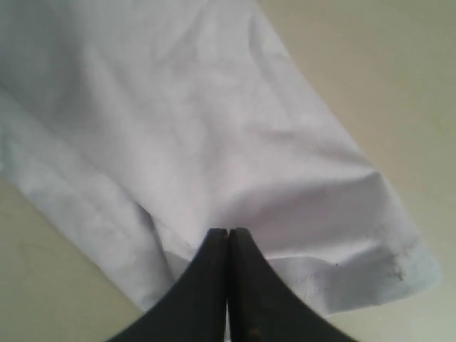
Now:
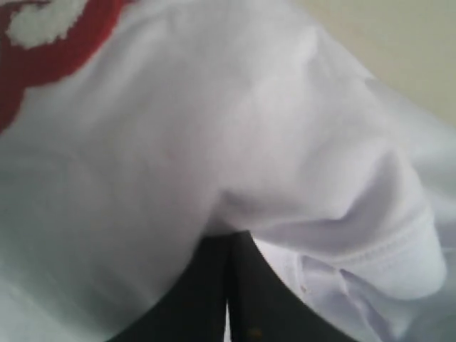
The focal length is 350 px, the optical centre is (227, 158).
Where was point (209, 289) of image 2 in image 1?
on the gripper
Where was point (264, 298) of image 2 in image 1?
on the gripper
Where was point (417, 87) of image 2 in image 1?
out of view
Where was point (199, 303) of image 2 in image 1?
on the gripper
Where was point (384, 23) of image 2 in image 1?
out of view
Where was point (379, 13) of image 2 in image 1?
out of view
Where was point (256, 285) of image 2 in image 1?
on the gripper
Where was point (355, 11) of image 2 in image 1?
out of view
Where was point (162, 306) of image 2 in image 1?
on the gripper
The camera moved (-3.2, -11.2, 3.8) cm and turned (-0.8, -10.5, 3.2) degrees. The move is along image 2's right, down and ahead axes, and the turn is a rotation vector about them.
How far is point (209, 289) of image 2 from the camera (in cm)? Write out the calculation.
Match in image 1: it moves with the camera, so can't triangulate
Depth by eye ≈ 8.0 cm
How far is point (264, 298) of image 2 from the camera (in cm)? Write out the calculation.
Match in image 1: it moves with the camera, so can't triangulate
Depth by eye ≈ 7.6 cm
